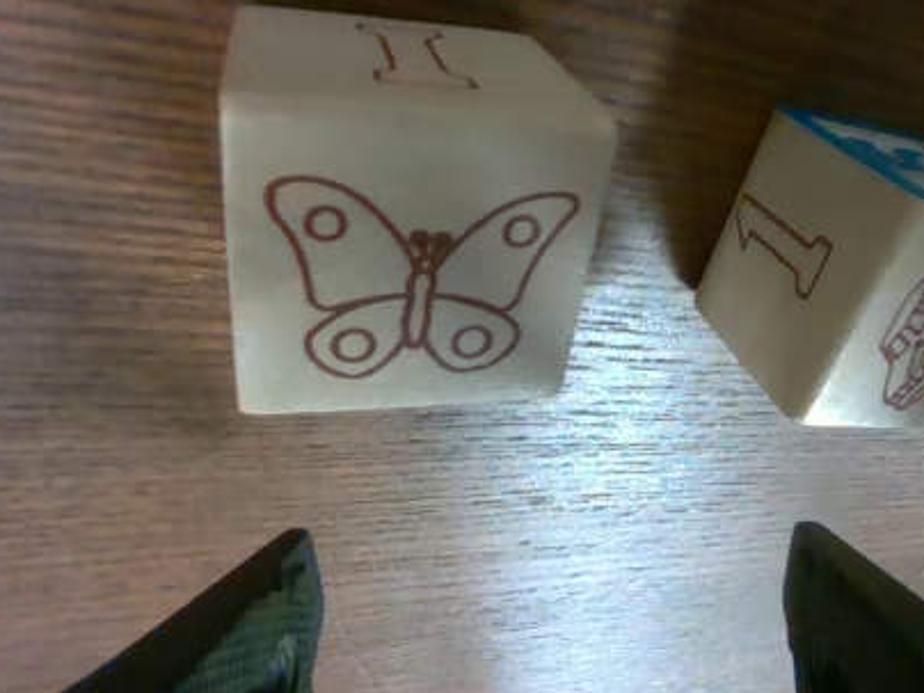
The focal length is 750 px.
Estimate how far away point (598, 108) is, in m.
0.063
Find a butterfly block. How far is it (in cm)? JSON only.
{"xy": [421, 142], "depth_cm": 5.7}
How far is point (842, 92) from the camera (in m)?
0.102
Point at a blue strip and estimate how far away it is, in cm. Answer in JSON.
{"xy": [863, 152], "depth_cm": 8.8}
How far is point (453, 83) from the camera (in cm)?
6.2
